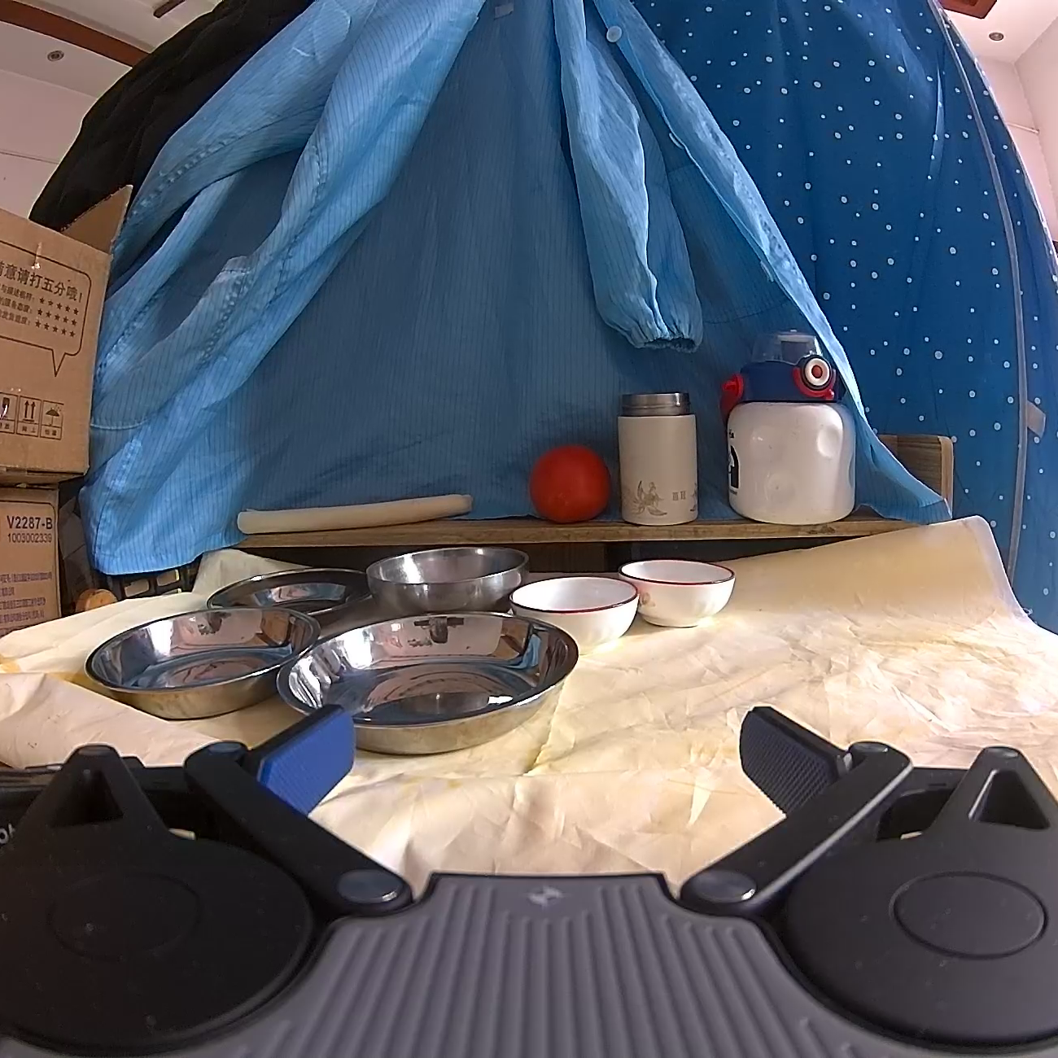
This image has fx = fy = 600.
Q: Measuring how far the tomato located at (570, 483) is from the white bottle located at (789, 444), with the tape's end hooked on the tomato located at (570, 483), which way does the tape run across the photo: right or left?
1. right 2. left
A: 1
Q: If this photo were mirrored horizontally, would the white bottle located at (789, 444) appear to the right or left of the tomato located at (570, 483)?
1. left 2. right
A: 1
